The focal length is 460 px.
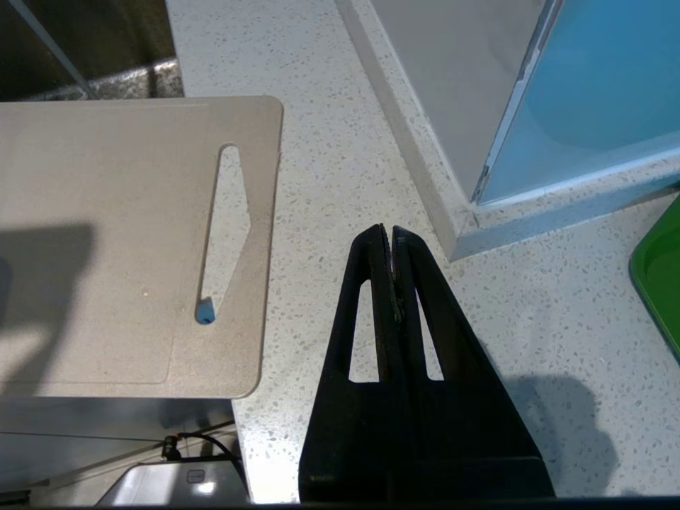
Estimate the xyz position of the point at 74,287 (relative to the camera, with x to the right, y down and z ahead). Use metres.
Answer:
(-0.180, 0.022, 0.311)

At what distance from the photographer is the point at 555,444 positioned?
0.885 feet

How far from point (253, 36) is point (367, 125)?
16.2 centimetres

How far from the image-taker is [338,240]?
1.107ft

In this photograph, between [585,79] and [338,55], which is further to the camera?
[338,55]

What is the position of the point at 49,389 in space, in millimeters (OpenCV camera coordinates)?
(-179, 83, 282)

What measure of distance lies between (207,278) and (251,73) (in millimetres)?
215

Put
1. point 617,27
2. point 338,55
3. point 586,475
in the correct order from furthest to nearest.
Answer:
point 338,55, point 586,475, point 617,27

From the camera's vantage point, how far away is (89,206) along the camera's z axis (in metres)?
0.34

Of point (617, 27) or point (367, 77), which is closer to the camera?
point (617, 27)

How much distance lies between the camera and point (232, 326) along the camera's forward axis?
288 mm

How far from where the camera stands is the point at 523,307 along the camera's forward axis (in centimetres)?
31.3

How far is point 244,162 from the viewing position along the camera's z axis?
1.173 feet

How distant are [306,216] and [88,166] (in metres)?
0.17

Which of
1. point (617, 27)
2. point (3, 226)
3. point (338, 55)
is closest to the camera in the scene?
point (617, 27)

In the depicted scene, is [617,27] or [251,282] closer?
[617,27]

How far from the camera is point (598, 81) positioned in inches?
8.35

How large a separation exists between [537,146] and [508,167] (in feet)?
0.07

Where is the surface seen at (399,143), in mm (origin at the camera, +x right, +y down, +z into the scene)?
(48, -88, 363)

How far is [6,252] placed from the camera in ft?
1.08

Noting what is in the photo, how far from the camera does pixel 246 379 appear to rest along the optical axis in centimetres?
27.2

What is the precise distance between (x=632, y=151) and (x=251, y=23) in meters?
0.37

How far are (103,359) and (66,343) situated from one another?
0.03 m
